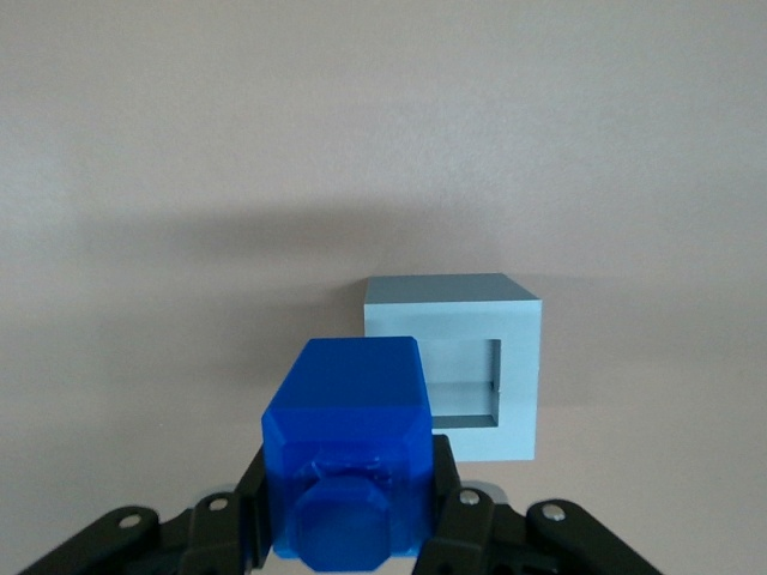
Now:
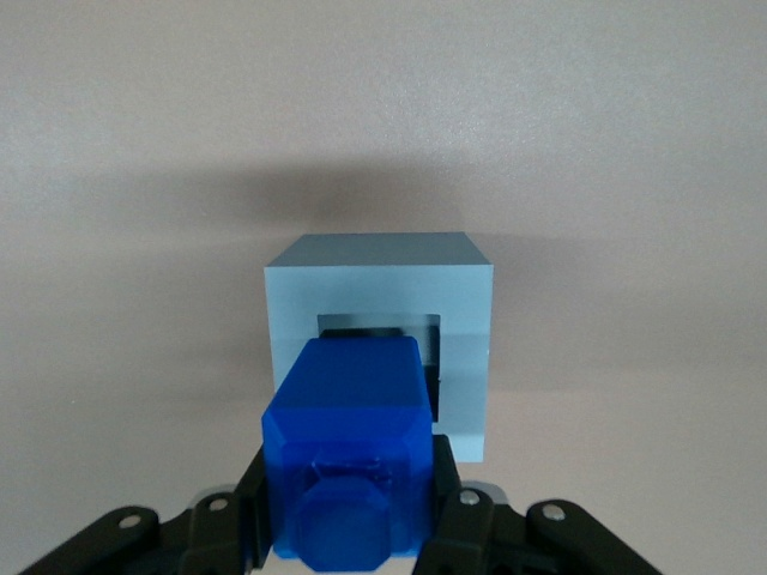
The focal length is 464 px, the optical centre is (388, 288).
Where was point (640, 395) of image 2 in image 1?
[657, 410]
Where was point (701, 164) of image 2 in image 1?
[701, 213]
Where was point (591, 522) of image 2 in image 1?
on the gripper
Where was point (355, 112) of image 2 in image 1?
[414, 173]
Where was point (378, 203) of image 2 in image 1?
[432, 247]
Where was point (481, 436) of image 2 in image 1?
[531, 445]
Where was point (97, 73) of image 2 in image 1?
[202, 143]
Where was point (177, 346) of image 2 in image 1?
[255, 371]
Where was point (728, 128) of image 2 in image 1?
[721, 184]
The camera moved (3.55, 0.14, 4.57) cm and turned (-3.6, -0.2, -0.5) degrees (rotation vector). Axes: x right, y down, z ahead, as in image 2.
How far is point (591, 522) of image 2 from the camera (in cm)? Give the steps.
Match in image 1: it moves with the camera, so can't triangulate
Depth ≈ 9.6 cm
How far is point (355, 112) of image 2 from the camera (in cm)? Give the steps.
Match in image 1: (414, 173)
Lens distortion: small
With the camera's turn undone = (414, 173) rotated by (3.6, 0.2, 0.5) degrees = (417, 142)
Disparity in x = 417 − 355 = 62 px
Pixels from centre = 417 − 388 = 29 px
Depth = (focal length × move right − pixels from centre × move ahead) / disparity = (464 × 3.55 − 29 × 4.57) / 62 = (1647.2 − 132.53) / 62 = 1514.67 / 62 = 24.4 cm
